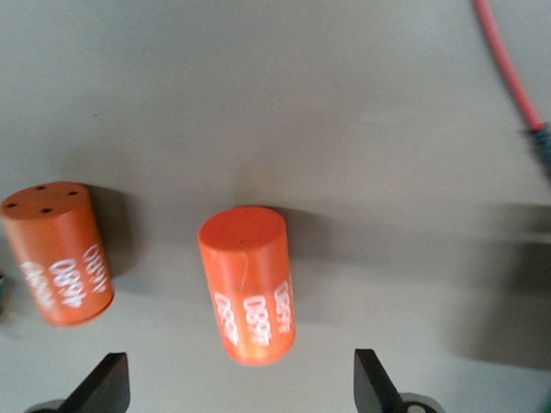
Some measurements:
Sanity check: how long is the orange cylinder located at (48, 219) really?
Roughly 0.087 m.
